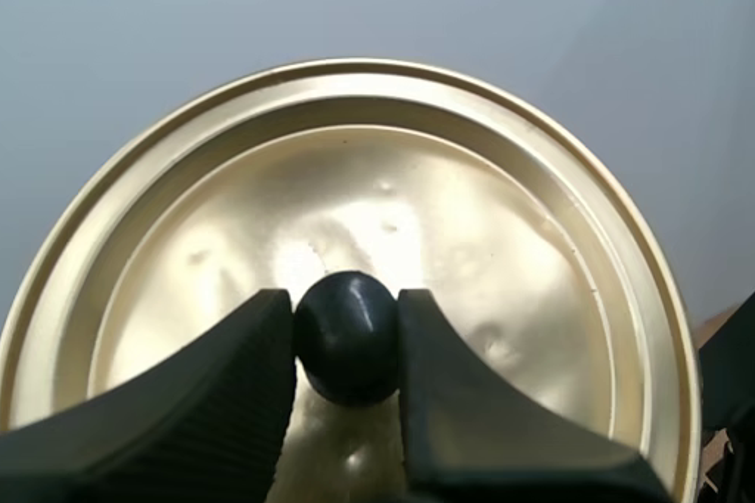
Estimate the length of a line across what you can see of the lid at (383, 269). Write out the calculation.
True size ≈ 16.2 cm
Opposite edges: (52, 233), (681, 303)
Apparent size = √((681 - 52)² + (303 - 233)²) = 633 px
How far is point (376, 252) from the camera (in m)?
0.158
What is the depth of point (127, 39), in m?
0.396
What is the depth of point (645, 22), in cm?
58.6
